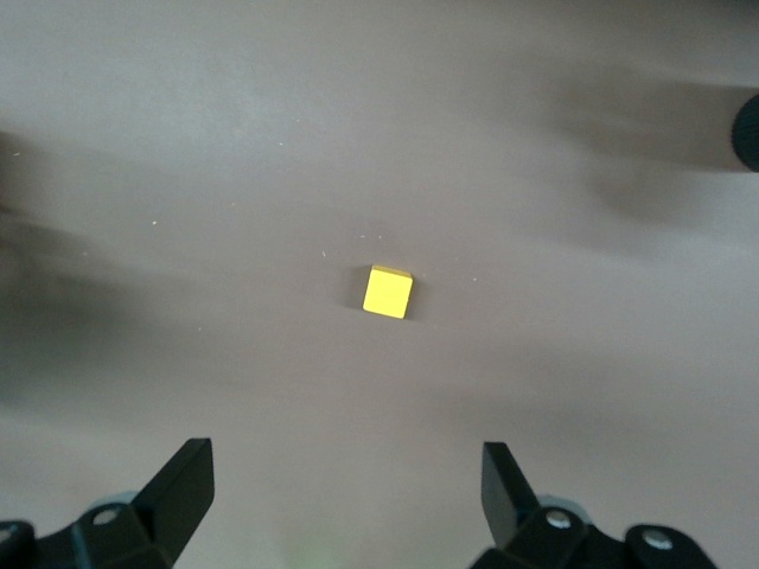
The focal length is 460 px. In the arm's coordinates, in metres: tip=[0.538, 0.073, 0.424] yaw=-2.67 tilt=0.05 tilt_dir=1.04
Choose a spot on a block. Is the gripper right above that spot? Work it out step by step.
Block: pixel (388, 292)
Where the gripper would land: (383, 289)
Offset right in the image ≈ 0.005 m
Offset up in the image ≈ -0.003 m
Image right, in the arm's axes = (cos(yaw), sin(yaw)) = (cos(-2.67), sin(-2.67)) = (-0.891, -0.454)
Image up, in the arm's axes = (-sin(yaw), cos(yaw)) = (0.454, -0.891)
Move = offset right × image right + offset up × image up = 0.005 × (-0.891, -0.454) + (-0.003) × (0.454, -0.891) = (-0.006, 0.000) m
Target = tip + move = (0.538, 0.073) + (-0.006, 0.000) = (0.532, 0.073) m
Length of the move = √((-0.006)² + 0.000²) = 0.006 m
Lined up (within 0.02 m)? 0.006 < 0.02, so yes
